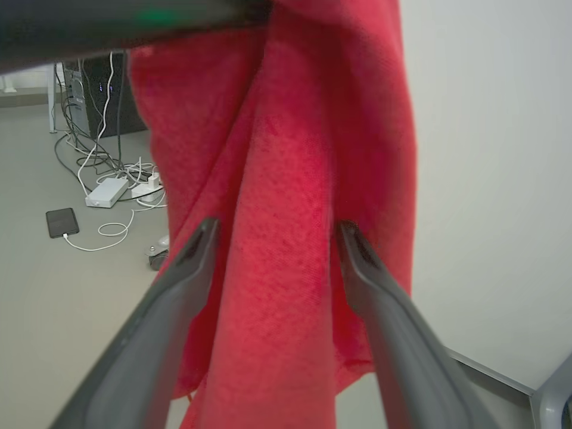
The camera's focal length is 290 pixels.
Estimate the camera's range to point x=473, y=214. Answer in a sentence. I'd say 0.546 m.
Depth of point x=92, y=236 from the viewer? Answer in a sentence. I'd estimate 0.934 m.
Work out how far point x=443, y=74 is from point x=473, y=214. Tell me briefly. Straight line: 0.258 m.
